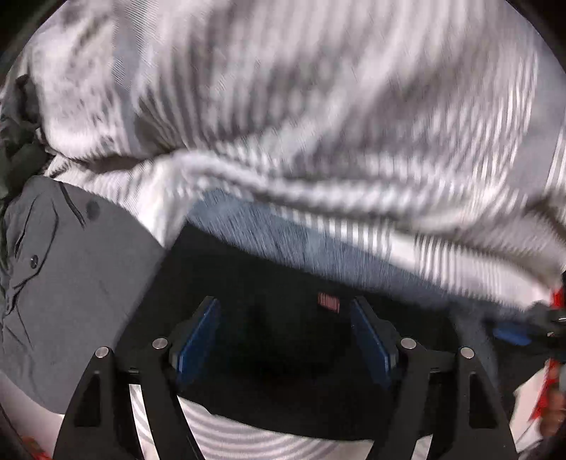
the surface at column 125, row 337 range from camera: 15 cm.
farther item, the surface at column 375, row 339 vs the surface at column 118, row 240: The surface at column 118, row 240.
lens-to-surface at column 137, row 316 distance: 16 cm.
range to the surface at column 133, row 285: 17 cm.
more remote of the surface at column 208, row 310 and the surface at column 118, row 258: The surface at column 118, row 258.
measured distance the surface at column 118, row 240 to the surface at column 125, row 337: 11 cm.
